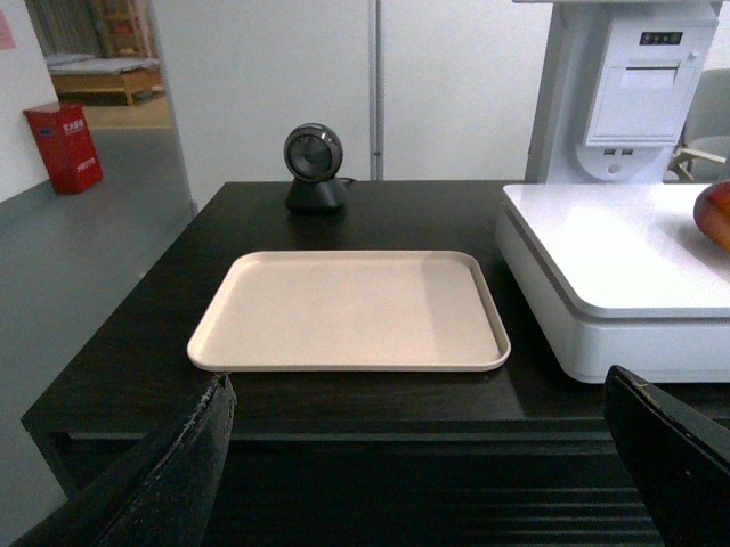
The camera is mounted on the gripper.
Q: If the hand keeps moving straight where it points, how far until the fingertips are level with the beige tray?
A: About 0.338 m along the axis.
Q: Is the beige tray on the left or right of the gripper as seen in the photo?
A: left
